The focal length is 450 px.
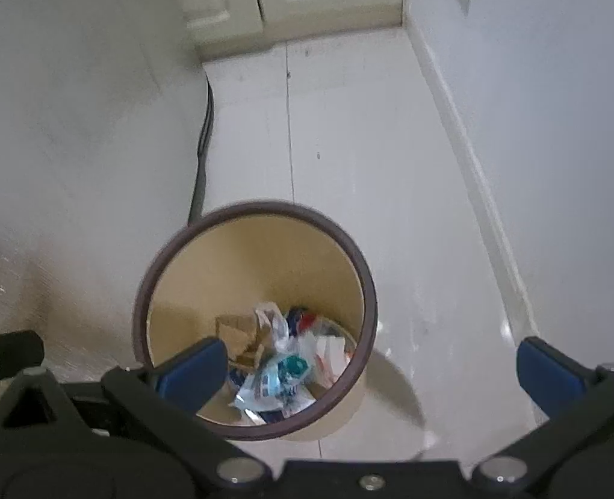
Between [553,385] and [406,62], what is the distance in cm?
101.1

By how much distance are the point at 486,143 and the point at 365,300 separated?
1.271ft

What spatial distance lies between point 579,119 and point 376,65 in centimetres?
70.5

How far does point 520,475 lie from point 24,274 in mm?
464

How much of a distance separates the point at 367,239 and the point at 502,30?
401 mm

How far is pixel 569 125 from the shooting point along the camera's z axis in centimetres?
38.2

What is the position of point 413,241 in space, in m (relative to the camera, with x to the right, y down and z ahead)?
(0.177, -0.014, 0.735)

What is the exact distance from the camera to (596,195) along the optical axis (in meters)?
0.357

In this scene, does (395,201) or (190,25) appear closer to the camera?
(395,201)

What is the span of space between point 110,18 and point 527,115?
0.609 meters

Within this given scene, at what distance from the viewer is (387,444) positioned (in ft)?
1.901

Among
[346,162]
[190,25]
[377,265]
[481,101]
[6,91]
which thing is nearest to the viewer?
[6,91]

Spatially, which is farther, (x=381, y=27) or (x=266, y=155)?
(x=381, y=27)

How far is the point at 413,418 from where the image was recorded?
59.2 centimetres

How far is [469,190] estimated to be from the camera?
750 mm

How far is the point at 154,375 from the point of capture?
0.099 meters

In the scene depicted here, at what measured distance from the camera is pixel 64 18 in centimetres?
45.7

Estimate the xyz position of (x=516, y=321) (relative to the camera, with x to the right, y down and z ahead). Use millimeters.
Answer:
(303, 109, 599)

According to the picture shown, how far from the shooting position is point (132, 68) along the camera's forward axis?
644 millimetres

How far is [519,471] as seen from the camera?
0.171ft

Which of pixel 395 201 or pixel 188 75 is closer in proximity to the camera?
pixel 395 201

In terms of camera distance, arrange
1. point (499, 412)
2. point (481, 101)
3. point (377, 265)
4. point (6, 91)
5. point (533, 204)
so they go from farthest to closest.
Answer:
1. point (377, 265)
2. point (481, 101)
3. point (499, 412)
4. point (533, 204)
5. point (6, 91)

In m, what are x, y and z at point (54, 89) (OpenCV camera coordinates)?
(-0.308, -0.181, 0.449)
